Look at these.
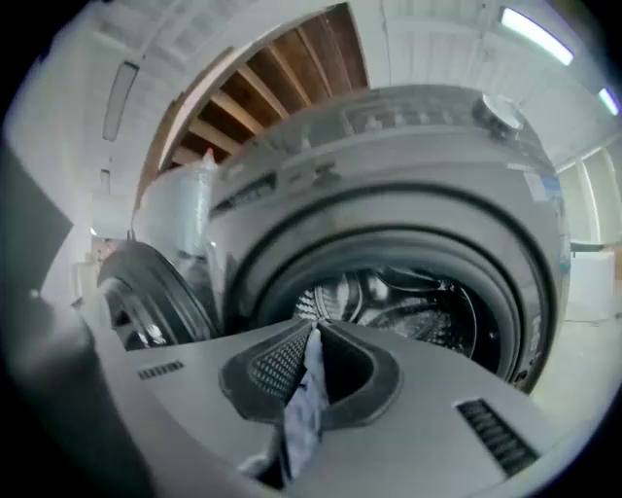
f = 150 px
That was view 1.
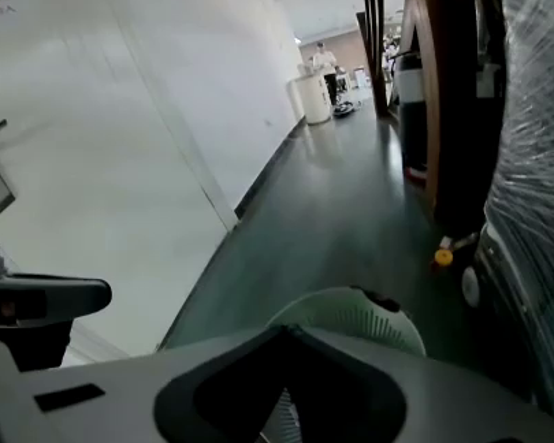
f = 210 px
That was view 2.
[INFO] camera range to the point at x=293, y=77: 323.7 cm.
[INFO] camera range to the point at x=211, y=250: 119.9 cm.
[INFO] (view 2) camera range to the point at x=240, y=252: 115.9 cm.
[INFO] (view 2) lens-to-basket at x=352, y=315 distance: 45.6 cm.
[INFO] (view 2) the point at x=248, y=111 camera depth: 173.4 cm.
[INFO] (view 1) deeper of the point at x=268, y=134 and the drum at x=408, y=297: The drum at x=408, y=297.
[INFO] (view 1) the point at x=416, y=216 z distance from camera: 11.2 cm.
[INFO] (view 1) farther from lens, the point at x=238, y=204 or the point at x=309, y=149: The point at x=238, y=204.
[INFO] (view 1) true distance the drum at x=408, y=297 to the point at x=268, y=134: 64.5 cm.
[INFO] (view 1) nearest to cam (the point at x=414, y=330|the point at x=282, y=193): The point at x=282, y=193.
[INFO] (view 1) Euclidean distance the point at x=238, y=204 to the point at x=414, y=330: 70.4 cm.
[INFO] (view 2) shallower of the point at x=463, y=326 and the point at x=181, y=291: The point at x=463, y=326.
